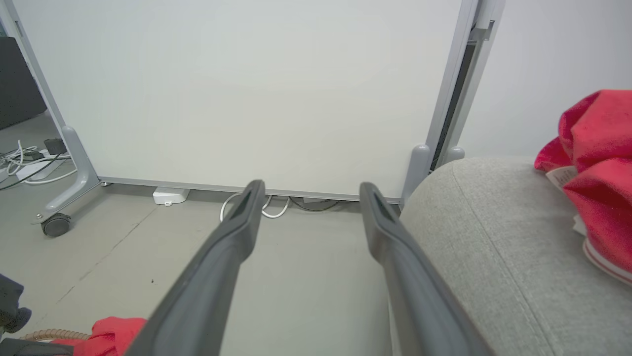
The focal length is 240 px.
Q1. What's the range from the camera to the point at column 151, row 281?
A1. 20.7 inches

Q2. Please report how much more distance separates the camera from the point at column 428, row 43 than from the grey cloth seat @ column 493, row 238.
A2. 10.4 inches

Q3. Using depth, how far is the point at column 442, row 192 from the point at column 98, row 172?
A3. 36.6 inches

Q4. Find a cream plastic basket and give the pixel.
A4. This image doesn't seem to have a cream plastic basket in it.

